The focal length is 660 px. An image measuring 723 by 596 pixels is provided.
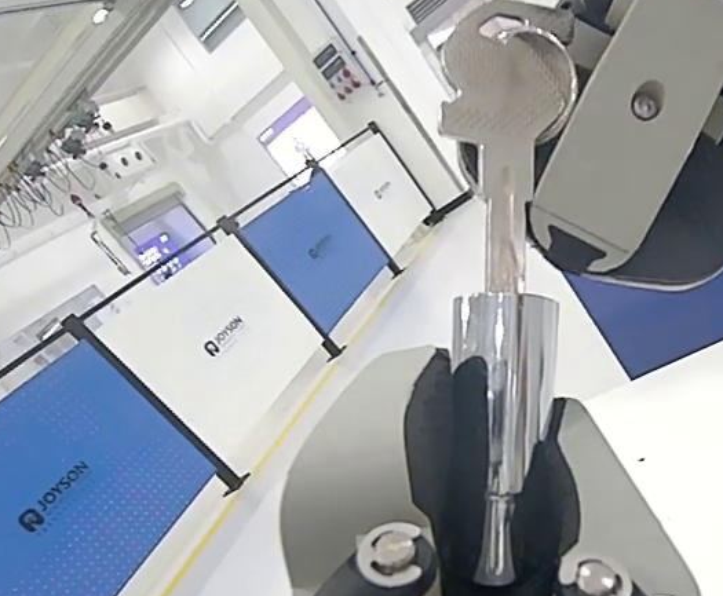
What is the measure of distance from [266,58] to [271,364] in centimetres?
366.7

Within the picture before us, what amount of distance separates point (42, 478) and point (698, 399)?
3.120m

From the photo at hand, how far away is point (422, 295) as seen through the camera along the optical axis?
15.634ft

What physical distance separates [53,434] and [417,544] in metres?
3.490

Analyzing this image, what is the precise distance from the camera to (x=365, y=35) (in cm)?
600.5

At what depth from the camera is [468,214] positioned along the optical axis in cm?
612.1

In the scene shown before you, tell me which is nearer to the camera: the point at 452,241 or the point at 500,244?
the point at 500,244

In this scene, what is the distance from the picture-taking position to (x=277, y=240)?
16.576ft

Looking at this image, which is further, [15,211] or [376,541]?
[15,211]

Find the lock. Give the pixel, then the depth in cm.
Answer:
(507, 340), 11.0 cm

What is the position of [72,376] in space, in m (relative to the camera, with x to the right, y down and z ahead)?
(-1.375, 0.387, 3.445)

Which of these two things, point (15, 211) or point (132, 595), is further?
point (15, 211)

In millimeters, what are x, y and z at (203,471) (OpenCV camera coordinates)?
(-859, 939, 3698)

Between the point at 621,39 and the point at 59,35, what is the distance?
670.8 centimetres

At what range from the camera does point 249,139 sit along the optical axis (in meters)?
7.287

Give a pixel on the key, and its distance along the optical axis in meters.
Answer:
(500, 103), 0.117 meters

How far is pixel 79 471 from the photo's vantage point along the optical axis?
10.555 ft

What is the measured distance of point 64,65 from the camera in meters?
6.206

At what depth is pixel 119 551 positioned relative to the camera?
3.153m
